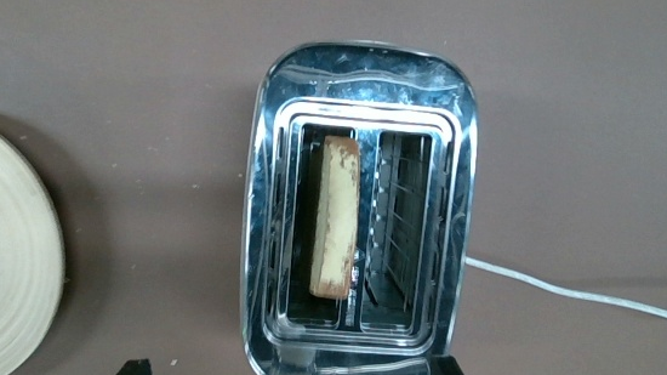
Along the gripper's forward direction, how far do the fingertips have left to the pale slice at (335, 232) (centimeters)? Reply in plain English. Along the gripper's pointing direction, the pale slice at (335, 232) lies ahead of the fingertips by 11.3 cm.
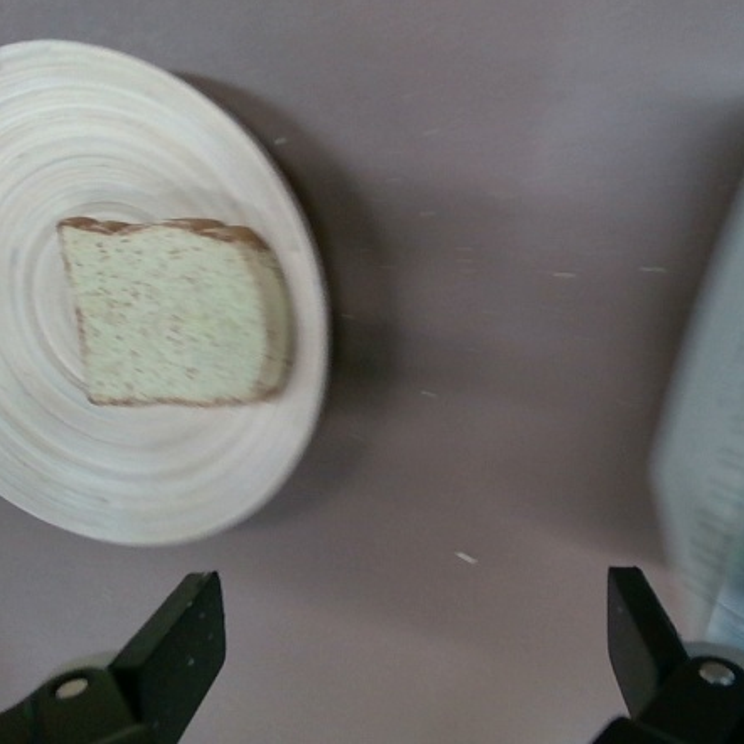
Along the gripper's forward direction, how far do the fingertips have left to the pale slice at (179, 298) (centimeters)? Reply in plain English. Along the gripper's pointing direction, the pale slice at (179, 298) lies ahead of the fingertips by 22.6 cm.
